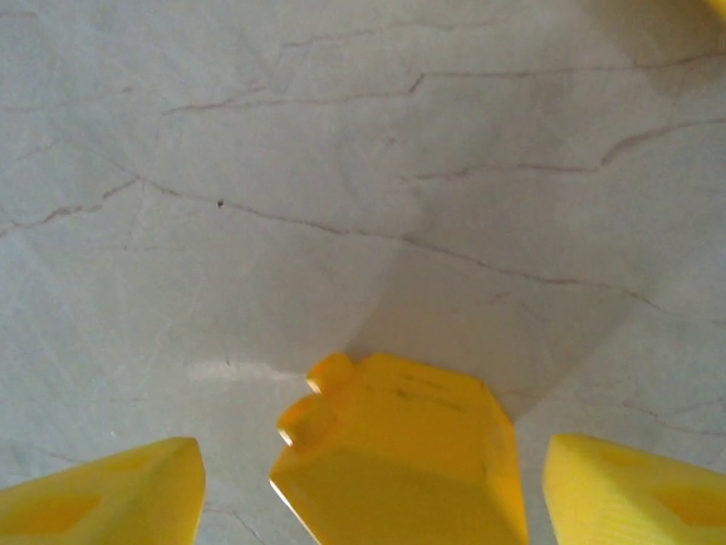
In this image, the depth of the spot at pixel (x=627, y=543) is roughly 65 millimetres.
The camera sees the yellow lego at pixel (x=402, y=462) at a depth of 75 millimetres.
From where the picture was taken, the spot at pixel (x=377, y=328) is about 102 millimetres away.
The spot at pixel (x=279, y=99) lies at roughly 92 millimetres from the camera.
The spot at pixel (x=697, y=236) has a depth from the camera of 84 millimetres.
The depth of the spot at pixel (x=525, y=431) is 102 millimetres.
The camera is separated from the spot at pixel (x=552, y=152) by 85 millimetres.
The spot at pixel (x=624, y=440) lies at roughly 98 millimetres from the camera.
